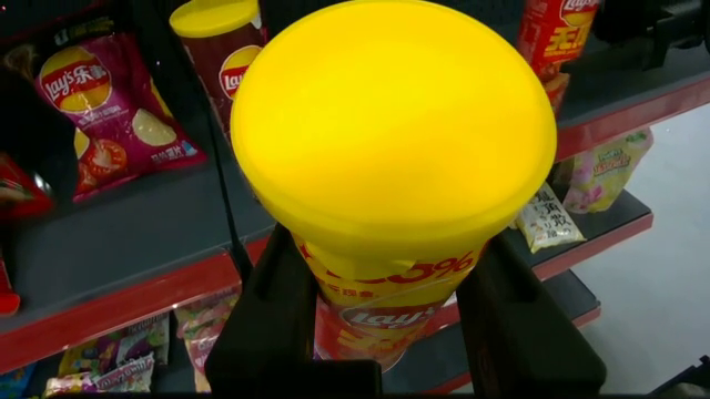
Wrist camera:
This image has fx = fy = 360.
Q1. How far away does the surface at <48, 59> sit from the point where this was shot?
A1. 41 centimeters.

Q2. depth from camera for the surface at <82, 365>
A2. 72 centimeters.

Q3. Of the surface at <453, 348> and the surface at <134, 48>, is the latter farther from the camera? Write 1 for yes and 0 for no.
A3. 0

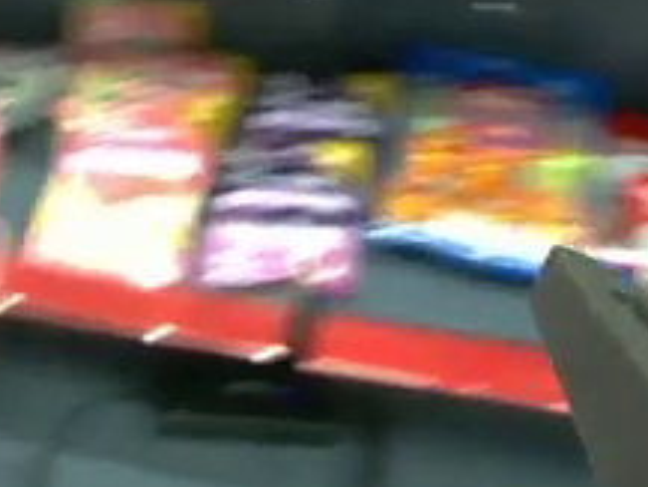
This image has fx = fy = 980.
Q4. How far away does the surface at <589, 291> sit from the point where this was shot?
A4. 12 centimeters.

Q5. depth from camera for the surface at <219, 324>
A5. 71 centimeters.

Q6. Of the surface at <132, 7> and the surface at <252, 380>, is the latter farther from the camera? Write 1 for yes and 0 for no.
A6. 1

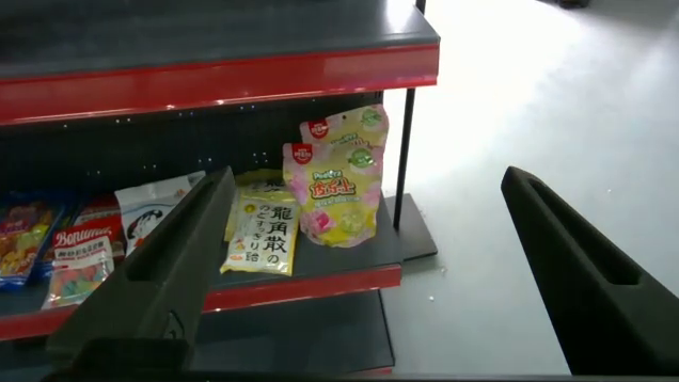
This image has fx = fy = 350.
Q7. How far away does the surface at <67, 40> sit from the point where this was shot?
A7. 38 centimeters.

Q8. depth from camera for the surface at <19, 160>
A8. 74 centimeters.

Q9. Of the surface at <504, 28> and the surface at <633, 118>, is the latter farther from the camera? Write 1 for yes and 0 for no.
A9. 0

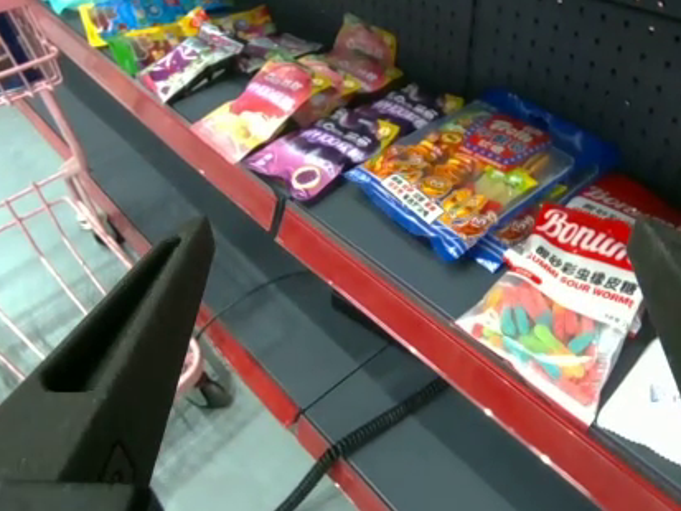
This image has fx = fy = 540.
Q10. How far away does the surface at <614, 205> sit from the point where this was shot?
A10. 52 centimeters.

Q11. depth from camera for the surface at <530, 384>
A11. 40 centimeters.

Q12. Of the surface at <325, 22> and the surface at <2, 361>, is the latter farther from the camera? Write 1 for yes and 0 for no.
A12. 1

